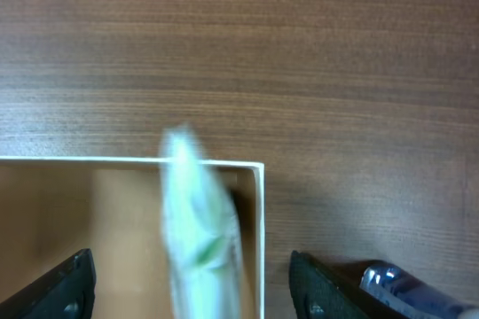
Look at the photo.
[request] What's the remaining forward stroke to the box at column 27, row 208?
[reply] Roughly 13.5 centimeters
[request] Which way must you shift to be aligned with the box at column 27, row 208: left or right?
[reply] Left
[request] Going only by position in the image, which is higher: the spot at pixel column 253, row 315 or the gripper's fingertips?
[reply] The gripper's fingertips
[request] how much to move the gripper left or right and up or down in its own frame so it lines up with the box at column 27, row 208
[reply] 15.0 centimeters left; 7.2 centimeters down
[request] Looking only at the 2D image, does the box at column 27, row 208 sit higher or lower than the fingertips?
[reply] Higher
